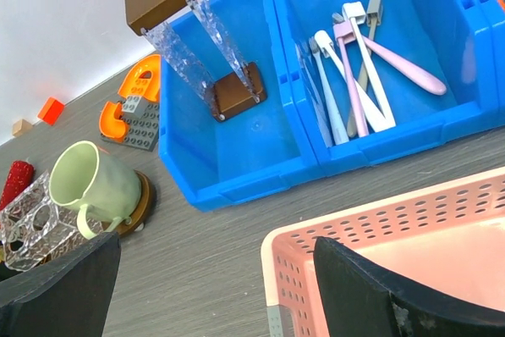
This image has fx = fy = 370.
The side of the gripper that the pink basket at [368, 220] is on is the right.
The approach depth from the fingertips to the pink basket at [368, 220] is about 104 mm.
